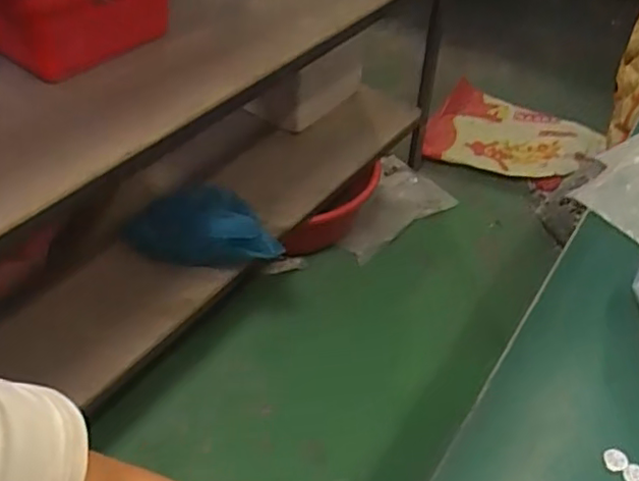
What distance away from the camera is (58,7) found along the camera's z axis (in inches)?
33.52

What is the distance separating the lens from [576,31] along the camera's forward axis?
1730 millimetres

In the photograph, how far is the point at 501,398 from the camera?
1.872ft

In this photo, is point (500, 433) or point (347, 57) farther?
point (347, 57)

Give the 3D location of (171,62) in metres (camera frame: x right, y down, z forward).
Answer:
(-0.238, -0.285, 1.009)

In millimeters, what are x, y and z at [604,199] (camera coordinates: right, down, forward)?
(274, -40, 604)

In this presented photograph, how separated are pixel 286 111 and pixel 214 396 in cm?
63.8

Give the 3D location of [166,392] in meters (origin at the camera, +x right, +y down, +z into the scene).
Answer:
(-0.303, 0.301, 1.242)

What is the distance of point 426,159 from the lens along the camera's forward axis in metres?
1.680

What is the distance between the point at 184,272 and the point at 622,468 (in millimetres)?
891

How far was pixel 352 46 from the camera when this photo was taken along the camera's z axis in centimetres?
136.6

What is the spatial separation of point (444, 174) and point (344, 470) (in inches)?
33.23

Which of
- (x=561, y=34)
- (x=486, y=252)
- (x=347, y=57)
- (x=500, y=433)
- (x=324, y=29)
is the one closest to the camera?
(x=500, y=433)

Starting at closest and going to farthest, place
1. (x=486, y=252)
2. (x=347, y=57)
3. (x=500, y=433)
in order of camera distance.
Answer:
(x=500, y=433), (x=347, y=57), (x=486, y=252)

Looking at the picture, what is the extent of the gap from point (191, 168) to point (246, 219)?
388 mm

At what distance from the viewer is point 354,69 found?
1.439m

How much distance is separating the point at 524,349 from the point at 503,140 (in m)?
1.257

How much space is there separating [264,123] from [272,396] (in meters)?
0.627

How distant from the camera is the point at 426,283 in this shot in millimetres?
1471

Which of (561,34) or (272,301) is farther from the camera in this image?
(561,34)

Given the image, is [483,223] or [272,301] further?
[483,223]

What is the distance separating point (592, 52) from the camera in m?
1.784

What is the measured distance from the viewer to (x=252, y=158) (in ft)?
4.593
